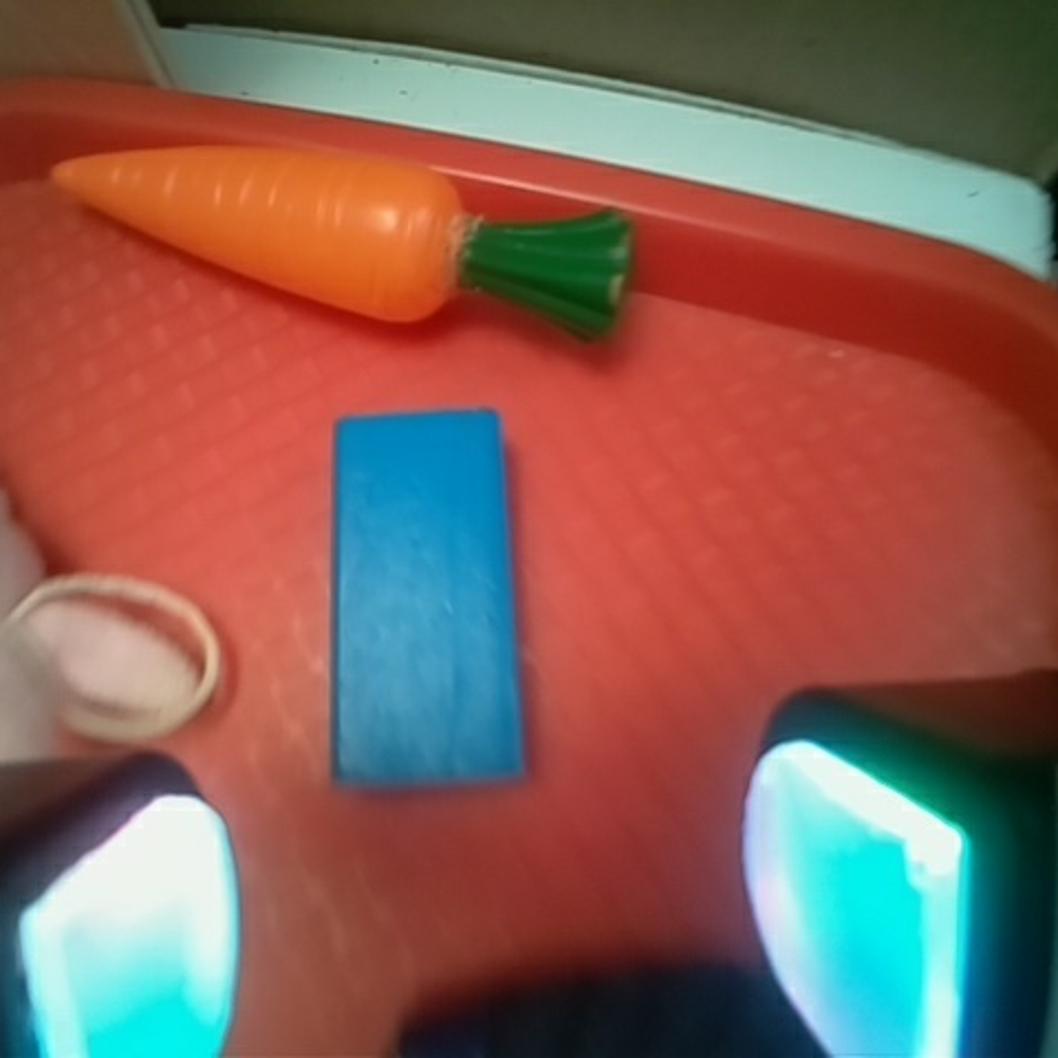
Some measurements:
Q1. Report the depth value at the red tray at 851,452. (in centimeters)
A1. Depth: 13.8cm.

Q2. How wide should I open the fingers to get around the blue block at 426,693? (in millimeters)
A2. roughly 29mm

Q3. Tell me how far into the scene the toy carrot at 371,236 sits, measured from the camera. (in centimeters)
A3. 12.9cm, roughly.

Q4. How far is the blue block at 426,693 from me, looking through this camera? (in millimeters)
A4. Maybe 115mm.

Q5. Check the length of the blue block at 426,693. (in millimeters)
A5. About 62mm.

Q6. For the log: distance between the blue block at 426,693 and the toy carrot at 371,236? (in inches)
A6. Just about 3.2in.

